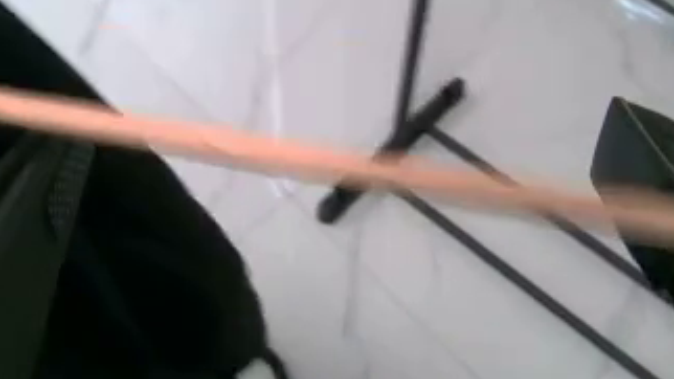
Euclidean distance the surface at (369, 375) to the surface at (455, 36)	74 cm
Euclidean the surface at (315, 70)–the surface at (664, 45)	74 cm
camera-to-surface at (315, 70) distance	137 cm
viewer distance to the surface at (369, 375)	109 cm
the surface at (664, 45) range from camera	145 cm
